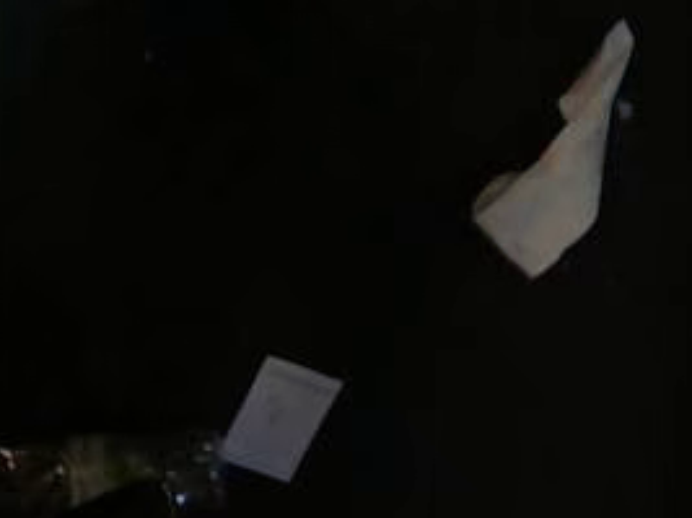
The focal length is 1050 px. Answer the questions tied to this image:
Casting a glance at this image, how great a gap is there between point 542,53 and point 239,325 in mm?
241

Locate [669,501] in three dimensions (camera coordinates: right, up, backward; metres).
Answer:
(0.235, -0.175, -0.732)

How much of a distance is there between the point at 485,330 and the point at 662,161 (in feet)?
0.49

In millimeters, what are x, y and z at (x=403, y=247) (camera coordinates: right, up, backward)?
(35, 7, -633)

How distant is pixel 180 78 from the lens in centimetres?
58.4

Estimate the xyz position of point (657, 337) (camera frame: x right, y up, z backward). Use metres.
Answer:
(0.207, -0.052, -0.681)

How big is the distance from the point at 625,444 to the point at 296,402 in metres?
0.24

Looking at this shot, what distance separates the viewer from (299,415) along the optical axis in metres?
0.66

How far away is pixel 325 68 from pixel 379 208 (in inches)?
3.55

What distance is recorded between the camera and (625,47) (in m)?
0.59

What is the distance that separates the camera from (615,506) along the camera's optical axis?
731 mm

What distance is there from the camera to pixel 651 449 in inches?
28.13

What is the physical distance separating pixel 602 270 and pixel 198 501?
0.983ft

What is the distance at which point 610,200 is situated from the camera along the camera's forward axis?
62.9 centimetres

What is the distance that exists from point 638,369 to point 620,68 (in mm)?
210

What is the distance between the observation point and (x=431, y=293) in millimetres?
656

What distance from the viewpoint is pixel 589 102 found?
596mm

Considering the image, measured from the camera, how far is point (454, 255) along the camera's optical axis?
2.094 ft
